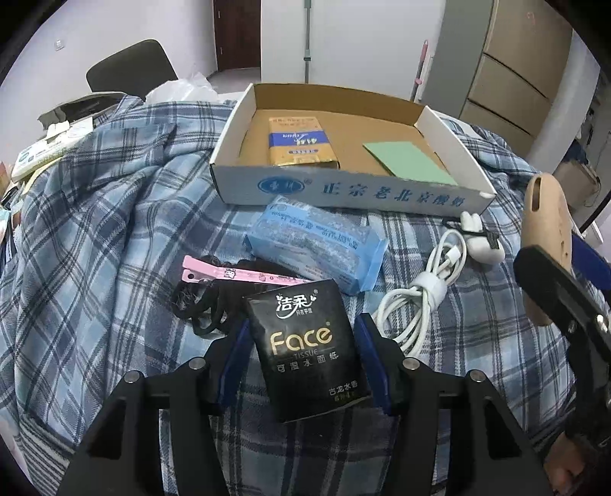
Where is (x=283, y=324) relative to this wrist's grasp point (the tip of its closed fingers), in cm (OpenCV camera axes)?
(-1.0, -0.4, -2.4)

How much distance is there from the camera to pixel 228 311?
118 mm

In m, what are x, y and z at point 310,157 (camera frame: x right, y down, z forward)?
(0.004, -0.082, 0.181)

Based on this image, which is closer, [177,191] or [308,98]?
[177,191]

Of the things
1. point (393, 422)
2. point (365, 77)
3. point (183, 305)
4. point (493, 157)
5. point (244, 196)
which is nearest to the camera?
point (393, 422)

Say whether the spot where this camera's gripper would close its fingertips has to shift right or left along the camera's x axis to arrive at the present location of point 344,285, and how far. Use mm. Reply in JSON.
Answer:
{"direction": "right", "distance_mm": 22}

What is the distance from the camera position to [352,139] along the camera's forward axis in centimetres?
23.7

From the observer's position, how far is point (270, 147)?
0.190m

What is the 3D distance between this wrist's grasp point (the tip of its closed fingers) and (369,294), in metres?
0.044

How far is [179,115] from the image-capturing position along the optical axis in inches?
7.84

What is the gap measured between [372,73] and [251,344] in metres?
1.439

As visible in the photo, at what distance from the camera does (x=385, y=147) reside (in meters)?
0.232

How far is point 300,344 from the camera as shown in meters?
0.103

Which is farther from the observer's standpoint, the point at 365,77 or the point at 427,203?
the point at 365,77

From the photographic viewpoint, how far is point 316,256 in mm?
131

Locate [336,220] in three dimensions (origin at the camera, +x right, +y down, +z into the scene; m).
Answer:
(0.019, -0.022, 0.140)

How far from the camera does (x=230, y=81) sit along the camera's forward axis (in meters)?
2.407

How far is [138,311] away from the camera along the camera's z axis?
0.126 metres

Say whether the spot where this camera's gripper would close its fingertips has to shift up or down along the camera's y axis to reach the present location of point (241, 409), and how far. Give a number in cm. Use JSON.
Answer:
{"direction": "down", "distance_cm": 4.5}

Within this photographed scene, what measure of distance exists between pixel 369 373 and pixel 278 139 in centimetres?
19.5

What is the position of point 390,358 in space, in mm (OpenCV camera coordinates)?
(33, 39, 80)

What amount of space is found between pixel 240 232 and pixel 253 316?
7.8 centimetres

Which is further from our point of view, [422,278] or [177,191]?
[177,191]

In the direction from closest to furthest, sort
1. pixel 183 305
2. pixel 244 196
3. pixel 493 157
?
pixel 183 305 < pixel 244 196 < pixel 493 157

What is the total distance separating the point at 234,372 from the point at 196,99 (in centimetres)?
34.2

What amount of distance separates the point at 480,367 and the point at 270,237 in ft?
0.553

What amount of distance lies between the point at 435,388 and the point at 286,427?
7.9cm
